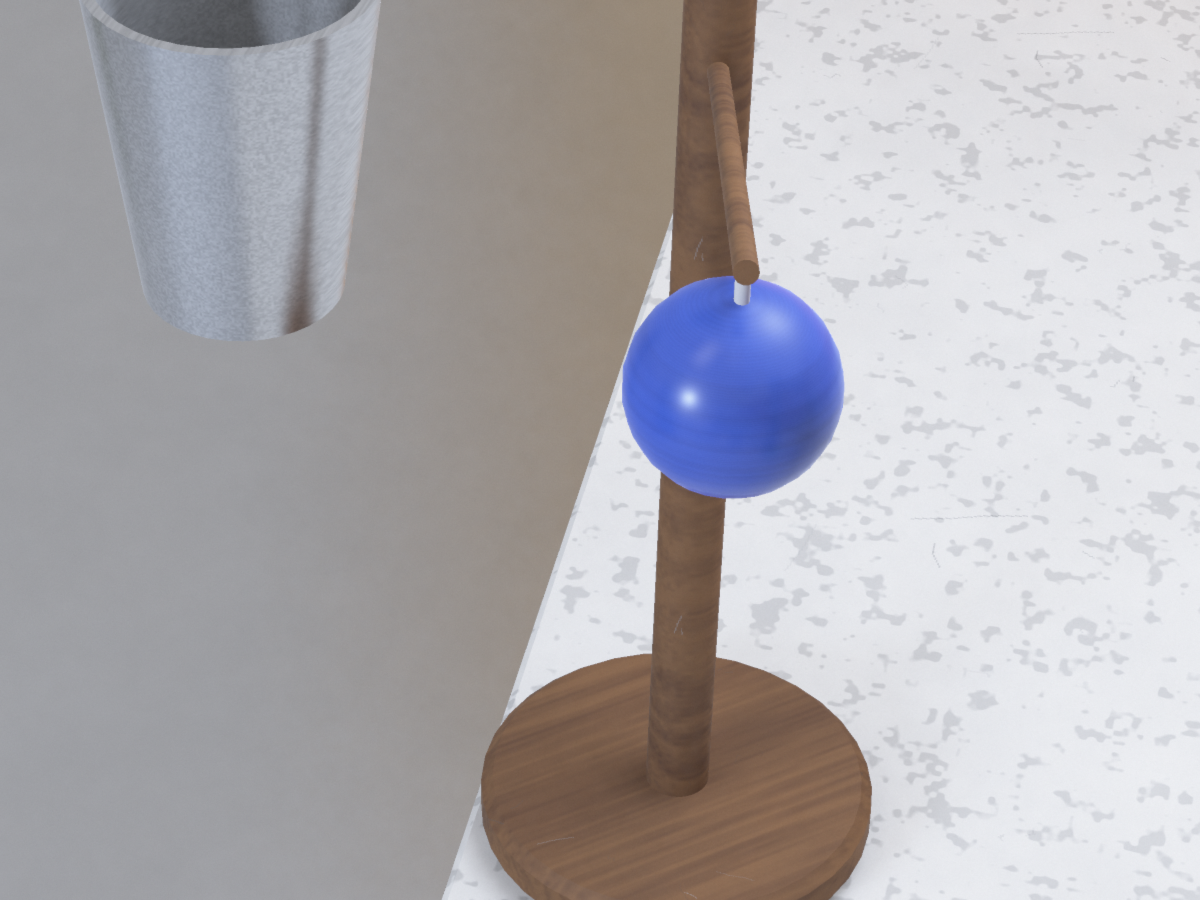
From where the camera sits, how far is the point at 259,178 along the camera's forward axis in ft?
2.770

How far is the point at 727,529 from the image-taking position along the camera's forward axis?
3.442 ft

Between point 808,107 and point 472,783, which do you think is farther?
point 472,783

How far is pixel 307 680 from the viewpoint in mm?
1939

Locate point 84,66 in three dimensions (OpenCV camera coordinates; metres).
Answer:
(-0.345, -0.257, 2.412)

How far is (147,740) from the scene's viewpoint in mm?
1899

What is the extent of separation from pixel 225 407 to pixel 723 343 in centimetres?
147.2

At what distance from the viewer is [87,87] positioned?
2.392 m

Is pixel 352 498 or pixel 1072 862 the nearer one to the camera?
pixel 1072 862

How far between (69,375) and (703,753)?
1.263 meters

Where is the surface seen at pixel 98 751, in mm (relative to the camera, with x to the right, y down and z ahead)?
(-263, 158, 1891)

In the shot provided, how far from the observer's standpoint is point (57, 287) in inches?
87.17

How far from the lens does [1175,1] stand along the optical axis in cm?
128.8

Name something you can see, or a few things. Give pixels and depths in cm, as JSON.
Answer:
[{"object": "ball", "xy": [732, 388], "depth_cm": 67.1}]

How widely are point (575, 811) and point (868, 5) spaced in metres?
0.439

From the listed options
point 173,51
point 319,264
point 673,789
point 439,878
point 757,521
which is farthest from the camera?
point 439,878

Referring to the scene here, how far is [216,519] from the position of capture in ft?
6.704

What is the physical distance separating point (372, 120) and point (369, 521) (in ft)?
1.359
